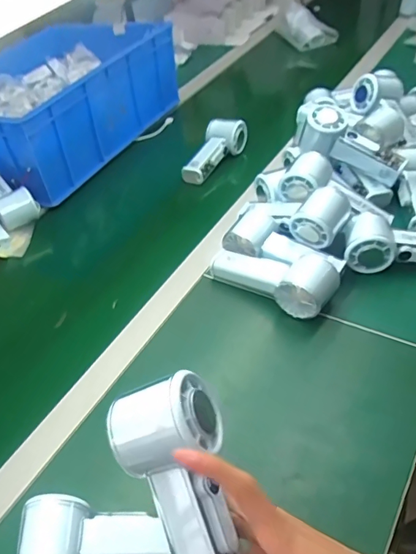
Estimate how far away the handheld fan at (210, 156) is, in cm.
81.5
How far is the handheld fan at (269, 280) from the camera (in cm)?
56.7
